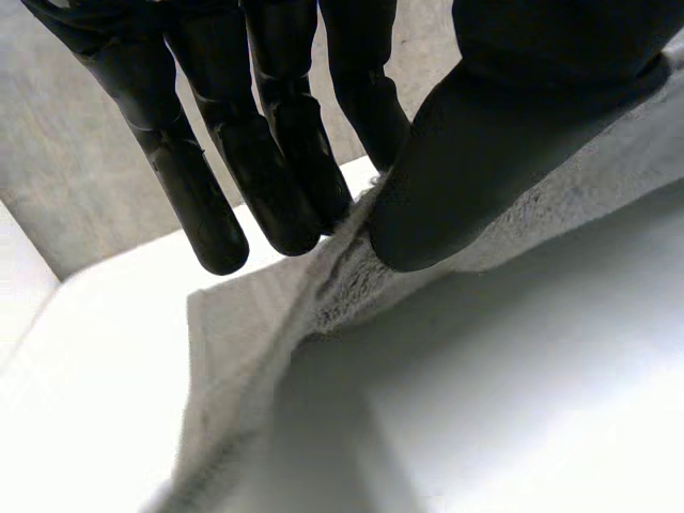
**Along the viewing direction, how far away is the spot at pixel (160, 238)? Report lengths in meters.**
0.72

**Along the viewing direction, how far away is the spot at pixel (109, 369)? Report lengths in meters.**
0.41

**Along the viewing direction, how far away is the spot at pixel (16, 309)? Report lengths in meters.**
0.54

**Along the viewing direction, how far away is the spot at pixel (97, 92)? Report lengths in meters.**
0.62

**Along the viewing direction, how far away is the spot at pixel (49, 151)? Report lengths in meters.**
0.63

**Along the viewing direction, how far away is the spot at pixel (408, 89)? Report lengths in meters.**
0.78

